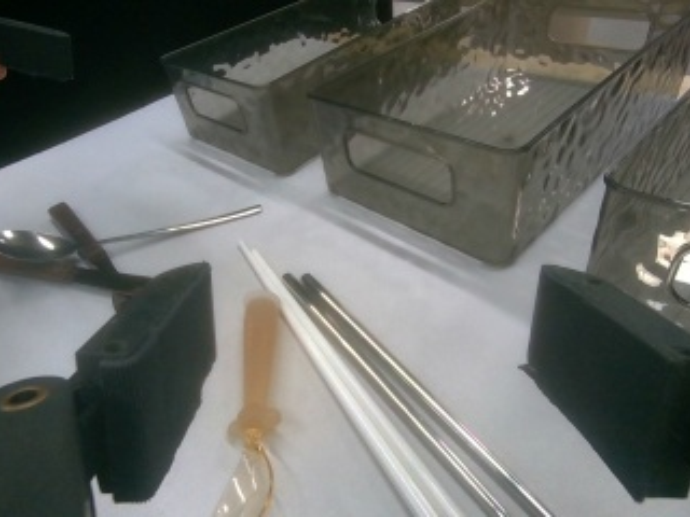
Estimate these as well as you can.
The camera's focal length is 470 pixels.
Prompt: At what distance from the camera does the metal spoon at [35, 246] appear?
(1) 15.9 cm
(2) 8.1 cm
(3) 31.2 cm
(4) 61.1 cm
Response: 3

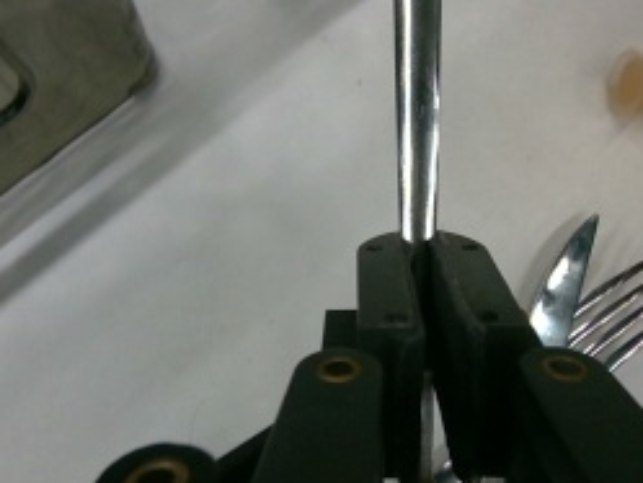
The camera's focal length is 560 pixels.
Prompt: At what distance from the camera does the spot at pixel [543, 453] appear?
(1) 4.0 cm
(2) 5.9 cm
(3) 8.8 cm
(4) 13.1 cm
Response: 2

